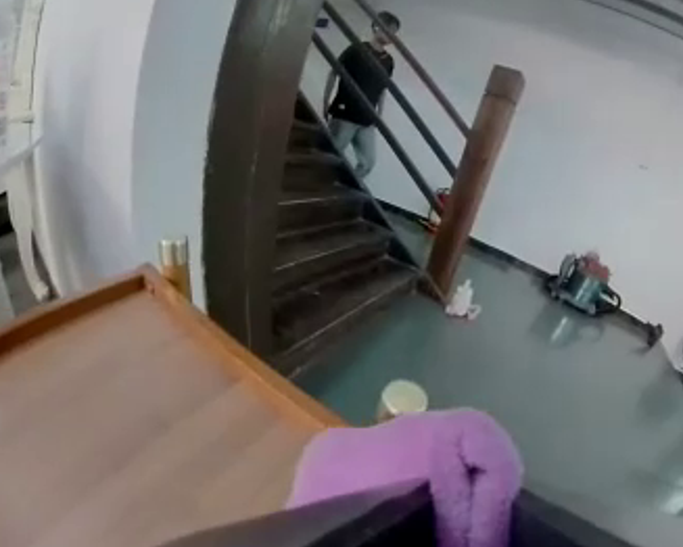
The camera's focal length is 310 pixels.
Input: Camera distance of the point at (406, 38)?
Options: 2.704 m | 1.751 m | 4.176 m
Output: 2.704 m
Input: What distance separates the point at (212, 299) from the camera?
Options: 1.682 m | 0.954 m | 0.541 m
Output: 0.541 m
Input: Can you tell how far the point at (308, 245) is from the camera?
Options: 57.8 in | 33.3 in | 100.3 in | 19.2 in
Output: 57.8 in
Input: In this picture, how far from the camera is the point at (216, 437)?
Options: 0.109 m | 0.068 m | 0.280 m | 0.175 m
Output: 0.175 m
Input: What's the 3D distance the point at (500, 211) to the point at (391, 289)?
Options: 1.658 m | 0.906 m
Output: 1.658 m
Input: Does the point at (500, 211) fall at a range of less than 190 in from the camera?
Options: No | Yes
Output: Yes
